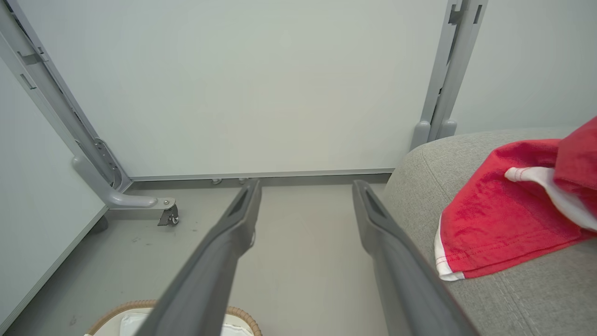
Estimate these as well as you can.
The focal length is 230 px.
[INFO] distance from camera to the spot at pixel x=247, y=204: 3.5 in
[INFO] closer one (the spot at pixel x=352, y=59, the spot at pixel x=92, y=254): The spot at pixel x=352, y=59
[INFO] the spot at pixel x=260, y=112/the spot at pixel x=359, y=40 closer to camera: The spot at pixel x=359, y=40
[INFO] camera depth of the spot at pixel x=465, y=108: 23.3 in
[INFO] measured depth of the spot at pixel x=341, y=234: 25.0 in
